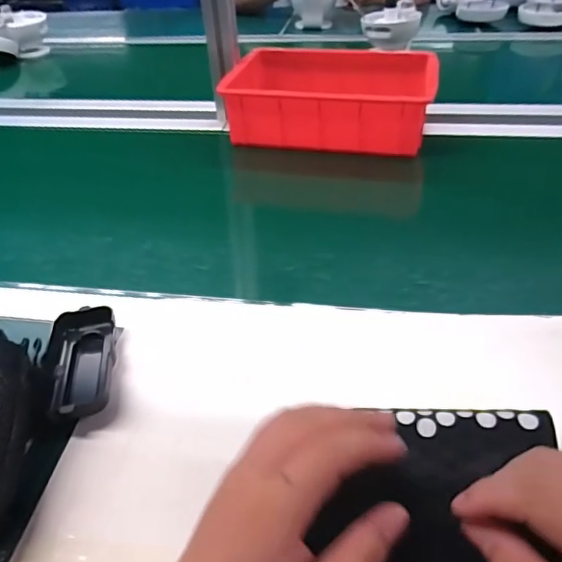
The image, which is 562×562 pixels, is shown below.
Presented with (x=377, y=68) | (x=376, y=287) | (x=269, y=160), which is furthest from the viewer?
(x=377, y=68)

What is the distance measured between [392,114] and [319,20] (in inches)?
25.98

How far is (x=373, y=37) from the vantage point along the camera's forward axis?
988 millimetres

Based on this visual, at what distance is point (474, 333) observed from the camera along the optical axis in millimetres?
422

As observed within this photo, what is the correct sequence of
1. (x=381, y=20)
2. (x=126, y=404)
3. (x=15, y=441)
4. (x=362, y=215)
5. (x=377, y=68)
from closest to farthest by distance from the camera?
(x=15, y=441) → (x=126, y=404) → (x=362, y=215) → (x=377, y=68) → (x=381, y=20)

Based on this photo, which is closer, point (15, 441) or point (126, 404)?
point (15, 441)

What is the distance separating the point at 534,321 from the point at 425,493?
23.2 centimetres

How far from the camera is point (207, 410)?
1.255 ft

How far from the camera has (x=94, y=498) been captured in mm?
326

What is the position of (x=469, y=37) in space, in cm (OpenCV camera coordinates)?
(43.8, -56.6, 116.8)

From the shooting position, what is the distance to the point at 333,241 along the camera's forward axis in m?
0.547

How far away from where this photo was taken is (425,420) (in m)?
0.279

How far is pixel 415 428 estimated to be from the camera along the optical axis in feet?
0.910

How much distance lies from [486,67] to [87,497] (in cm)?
227.3

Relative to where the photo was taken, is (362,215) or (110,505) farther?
(362,215)

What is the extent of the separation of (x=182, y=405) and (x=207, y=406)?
0.019 metres

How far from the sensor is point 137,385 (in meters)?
0.398

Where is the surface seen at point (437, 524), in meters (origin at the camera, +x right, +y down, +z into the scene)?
(0.076, 0.118, 0.243)

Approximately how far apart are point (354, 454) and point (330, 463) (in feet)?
0.036

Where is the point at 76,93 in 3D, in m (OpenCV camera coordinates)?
(-0.553, -0.508, 1.359)

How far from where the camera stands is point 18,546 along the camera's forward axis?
306mm

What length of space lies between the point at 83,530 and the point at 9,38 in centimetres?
118.6

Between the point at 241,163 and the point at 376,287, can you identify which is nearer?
the point at 376,287
